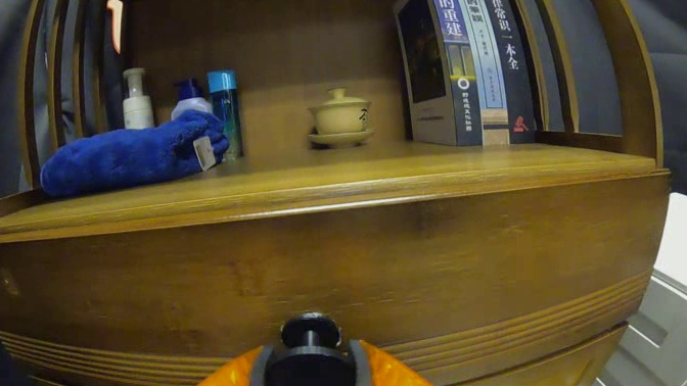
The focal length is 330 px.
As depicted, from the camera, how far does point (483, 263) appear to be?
14.9cm

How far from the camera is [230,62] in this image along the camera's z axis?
501 millimetres

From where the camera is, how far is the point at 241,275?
0.138m

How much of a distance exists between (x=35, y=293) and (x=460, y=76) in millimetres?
420

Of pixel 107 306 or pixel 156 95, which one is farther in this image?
pixel 156 95

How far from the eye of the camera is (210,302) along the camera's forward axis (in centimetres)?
13.9

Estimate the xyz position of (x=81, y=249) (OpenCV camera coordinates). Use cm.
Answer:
(-13.2, 3.0, 13.0)

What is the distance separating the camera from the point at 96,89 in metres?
0.366

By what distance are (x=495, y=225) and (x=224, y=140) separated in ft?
1.180

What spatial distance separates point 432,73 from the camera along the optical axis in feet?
1.189

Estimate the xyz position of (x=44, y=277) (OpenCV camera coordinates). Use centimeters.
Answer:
(-17.1, 5.2, 12.9)

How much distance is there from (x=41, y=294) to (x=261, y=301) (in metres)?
0.145

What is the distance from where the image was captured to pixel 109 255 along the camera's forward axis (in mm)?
131

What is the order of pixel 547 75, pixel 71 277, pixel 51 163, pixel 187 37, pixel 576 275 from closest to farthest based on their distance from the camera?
1. pixel 71 277
2. pixel 576 275
3. pixel 51 163
4. pixel 547 75
5. pixel 187 37

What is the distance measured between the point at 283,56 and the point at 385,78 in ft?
0.565

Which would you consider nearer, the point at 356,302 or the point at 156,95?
the point at 356,302

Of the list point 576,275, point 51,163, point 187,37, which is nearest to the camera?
point 576,275

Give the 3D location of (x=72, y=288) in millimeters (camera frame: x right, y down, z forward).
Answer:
(-148, 57, 132)

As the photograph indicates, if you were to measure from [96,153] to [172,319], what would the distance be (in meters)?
0.217

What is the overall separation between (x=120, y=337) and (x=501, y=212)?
0.213 m

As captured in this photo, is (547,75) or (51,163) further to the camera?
(547,75)

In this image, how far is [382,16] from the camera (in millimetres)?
501

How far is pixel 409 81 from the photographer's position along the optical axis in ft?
1.521
